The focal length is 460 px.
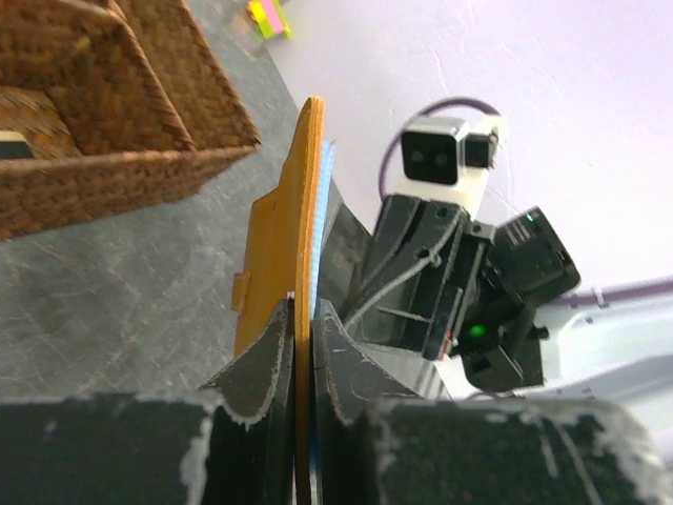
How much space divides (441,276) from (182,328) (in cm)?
17.8

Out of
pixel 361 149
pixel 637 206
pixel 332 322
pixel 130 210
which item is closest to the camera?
pixel 332 322

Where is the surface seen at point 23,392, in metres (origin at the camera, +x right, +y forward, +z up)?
(-0.145, 0.201, -0.065)

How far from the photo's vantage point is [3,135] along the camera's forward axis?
0.245 m

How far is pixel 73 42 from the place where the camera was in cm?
26.2

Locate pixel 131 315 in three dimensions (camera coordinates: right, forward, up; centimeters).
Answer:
(-12.8, 27.7, -3.9)

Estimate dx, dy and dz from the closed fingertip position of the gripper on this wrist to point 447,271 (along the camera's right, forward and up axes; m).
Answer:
(0.081, 0.149, 0.006)

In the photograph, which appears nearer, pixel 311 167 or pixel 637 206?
pixel 311 167

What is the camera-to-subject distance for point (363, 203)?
830 millimetres

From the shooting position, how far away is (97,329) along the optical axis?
0.251m

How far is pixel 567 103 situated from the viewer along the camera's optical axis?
717mm

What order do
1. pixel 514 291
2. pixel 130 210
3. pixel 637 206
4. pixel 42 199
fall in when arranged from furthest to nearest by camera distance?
1. pixel 637 206
2. pixel 514 291
3. pixel 130 210
4. pixel 42 199

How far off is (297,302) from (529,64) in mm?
751

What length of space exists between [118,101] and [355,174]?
1.890ft

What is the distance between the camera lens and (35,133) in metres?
0.269

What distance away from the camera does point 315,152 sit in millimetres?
120

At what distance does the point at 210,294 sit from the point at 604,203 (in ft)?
2.079

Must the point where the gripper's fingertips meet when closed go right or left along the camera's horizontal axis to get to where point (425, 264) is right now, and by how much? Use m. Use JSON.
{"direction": "right", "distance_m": 0.064}

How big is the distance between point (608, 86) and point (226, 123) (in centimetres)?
60.7

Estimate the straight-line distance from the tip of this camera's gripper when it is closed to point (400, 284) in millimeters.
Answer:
137

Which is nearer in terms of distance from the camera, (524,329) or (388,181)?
(524,329)

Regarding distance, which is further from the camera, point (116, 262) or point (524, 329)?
point (524, 329)

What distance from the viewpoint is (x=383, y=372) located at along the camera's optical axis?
0.087m

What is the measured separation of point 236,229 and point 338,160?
1.444 feet

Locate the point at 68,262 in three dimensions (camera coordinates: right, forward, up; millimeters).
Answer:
(-155, 253, -6)

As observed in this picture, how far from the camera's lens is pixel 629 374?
44.1 cm

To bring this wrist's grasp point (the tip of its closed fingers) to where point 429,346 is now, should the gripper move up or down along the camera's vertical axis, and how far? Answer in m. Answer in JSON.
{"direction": "down", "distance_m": 0.041}
